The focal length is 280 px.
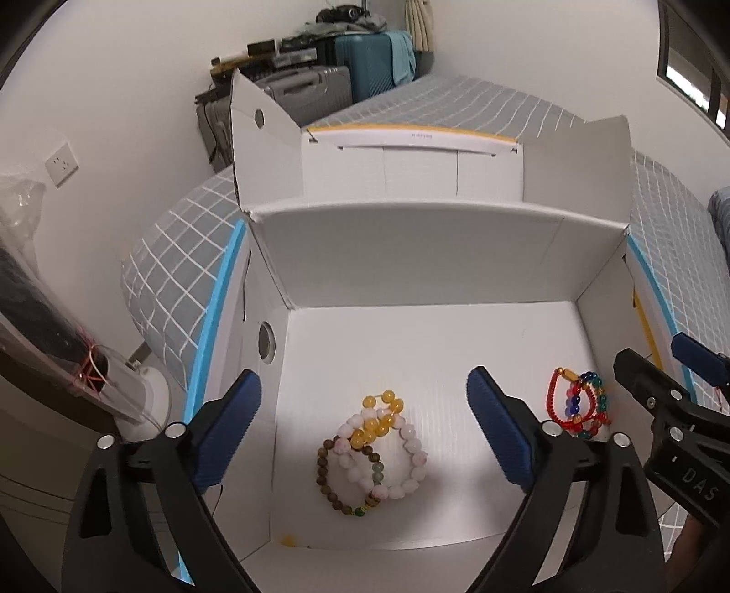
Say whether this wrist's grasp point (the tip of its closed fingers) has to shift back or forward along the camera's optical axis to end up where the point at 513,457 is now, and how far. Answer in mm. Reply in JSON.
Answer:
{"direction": "back", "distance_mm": 67}

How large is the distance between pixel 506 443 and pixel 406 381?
0.161 metres

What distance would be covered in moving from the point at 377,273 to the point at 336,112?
772 millimetres

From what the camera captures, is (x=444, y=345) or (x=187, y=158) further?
(x=187, y=158)

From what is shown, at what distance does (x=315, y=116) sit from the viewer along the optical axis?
69.1cm

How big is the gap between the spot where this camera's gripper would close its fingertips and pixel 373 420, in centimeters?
8.6

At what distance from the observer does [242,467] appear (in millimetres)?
141

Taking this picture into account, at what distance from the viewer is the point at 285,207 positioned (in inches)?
6.88

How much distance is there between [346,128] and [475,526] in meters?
0.484

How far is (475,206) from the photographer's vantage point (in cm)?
17.2

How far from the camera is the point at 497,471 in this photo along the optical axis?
0.178 meters

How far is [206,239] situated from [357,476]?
0.340 metres

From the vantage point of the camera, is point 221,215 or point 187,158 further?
point 187,158

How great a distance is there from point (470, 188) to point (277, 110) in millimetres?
288

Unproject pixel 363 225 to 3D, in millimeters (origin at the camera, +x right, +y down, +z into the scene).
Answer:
(1, -50, 187)

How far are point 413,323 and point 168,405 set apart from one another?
891mm

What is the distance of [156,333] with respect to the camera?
0.287 metres

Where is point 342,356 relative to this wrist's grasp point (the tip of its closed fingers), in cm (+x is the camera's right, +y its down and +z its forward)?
(-1.8, 1.5, 11.2)

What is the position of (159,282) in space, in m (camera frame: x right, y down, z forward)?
(-0.275, -0.023, 0.307)

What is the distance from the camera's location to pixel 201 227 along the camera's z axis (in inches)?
13.88

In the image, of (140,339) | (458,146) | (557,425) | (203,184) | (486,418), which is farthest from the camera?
(140,339)

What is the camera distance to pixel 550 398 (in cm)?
20.4

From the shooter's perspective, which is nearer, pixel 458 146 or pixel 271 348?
pixel 271 348

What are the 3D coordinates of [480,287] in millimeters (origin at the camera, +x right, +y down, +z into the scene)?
(109, -11, 245)

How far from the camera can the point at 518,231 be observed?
0.188m

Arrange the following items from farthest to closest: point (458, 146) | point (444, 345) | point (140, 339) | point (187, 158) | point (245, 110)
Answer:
point (140, 339), point (187, 158), point (458, 146), point (444, 345), point (245, 110)

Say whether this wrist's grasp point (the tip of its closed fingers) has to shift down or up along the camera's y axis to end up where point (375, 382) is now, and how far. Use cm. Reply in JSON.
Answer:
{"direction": "down", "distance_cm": 3.5}
